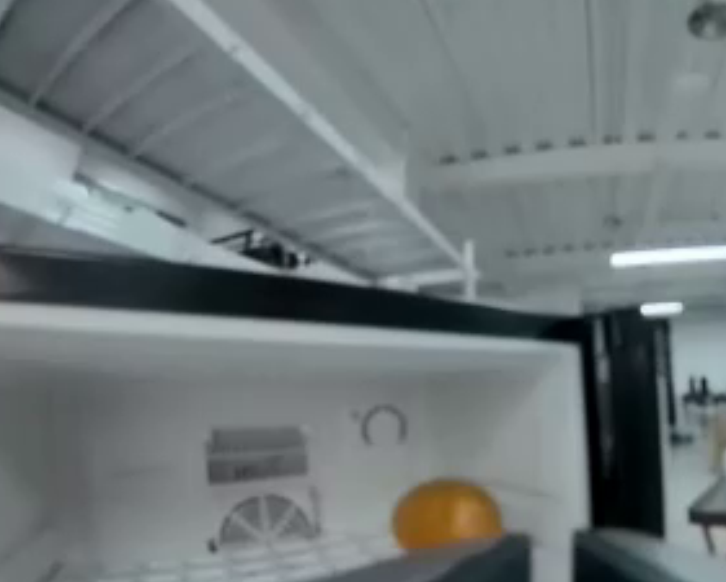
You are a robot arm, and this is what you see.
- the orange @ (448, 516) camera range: 23.3 cm
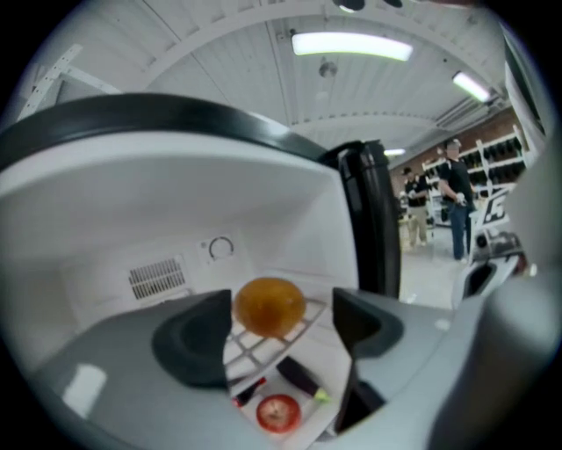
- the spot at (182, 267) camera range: 18.2 cm
